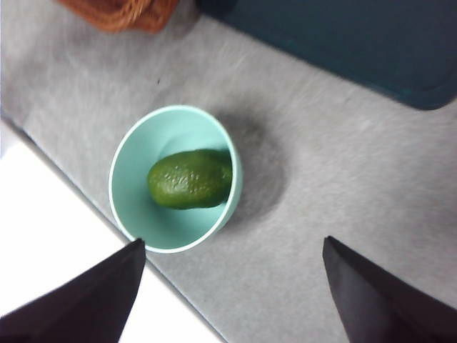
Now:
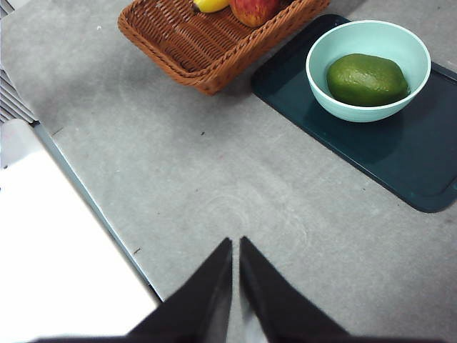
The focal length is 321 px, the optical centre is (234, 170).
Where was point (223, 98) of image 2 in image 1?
[171, 31]
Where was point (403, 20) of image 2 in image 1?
out of view
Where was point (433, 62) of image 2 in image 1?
out of view
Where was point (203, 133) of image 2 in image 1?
[158, 82]
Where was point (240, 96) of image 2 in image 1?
[189, 22]
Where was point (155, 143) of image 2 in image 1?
[114, 106]
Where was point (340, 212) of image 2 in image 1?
[321, 135]
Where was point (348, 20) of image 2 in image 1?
out of view
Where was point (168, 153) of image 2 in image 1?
[130, 114]
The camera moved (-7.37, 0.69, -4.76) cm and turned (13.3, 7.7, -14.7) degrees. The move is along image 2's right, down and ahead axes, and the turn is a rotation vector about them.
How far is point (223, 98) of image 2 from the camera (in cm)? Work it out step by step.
Same point in image 1: (171, 31)
Lens distortion: small
Without the rotation = (171, 31) rotated by (-13.3, -7.7, 14.7) degrees = (158, 94)
Parallax in x = 158 - 223 = -65 px
Pixels from centre = 158 - 234 = -76 px
Depth = (focal length * move right - pixels from centre * move ahead) / parallax = (321 * (-7.37) - (-76) * (-4.76)) / (-65) = (-2365.77 - 361.76) / (-65) = -2727.53 / (-65) = 42.0 cm
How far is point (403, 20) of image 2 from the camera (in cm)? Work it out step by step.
Same point in image 1: out of view, so can't triangulate
Depth ~ 42.3 cm
